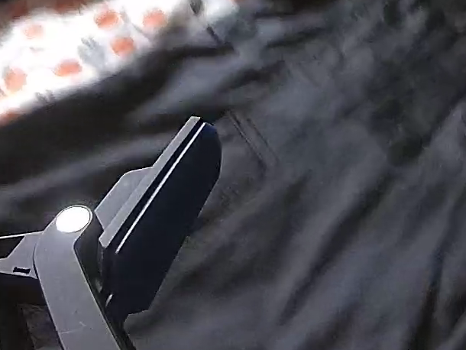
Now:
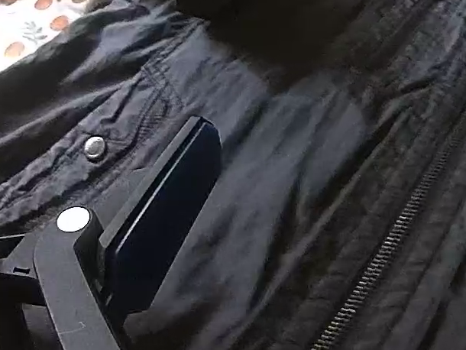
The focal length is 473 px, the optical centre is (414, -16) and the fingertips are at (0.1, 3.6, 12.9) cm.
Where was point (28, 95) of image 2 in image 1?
[85, 131]
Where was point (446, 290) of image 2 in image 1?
out of view
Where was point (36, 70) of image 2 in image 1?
[99, 103]
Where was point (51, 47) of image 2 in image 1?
[121, 80]
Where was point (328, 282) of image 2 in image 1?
out of view
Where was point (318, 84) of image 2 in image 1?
[449, 158]
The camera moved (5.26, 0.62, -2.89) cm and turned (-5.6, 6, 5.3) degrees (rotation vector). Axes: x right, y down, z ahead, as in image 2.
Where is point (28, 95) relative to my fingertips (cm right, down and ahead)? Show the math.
In image 1: (85, 131)
Lens distortion: too large to triangulate
Estimated depth ≈ 21.2 cm
Right of the camera ≈ -23.8 cm
Down from the camera ≈ 6.8 cm
Offset = (right, down, depth) − fingertips = (-23.8, 6.8, 21.2) − (0.1, 3.6, 12.9) = (-23.9, 3.2, 8.3) cm
Between the fingers? no
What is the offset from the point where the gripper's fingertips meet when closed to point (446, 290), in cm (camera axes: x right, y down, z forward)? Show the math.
In image 1: out of view, so can't triangulate
Estimated depth ≈ 15.3 cm
Right of the camera ≈ 1.2 cm
Down from the camera ≈ 11.7 cm
Offset = (right, down, depth) − fingertips = (1.2, 11.7, 15.3) − (0.1, 3.6, 12.9) = (1.1, 8.1, 2.4) cm
Between the fingers? no
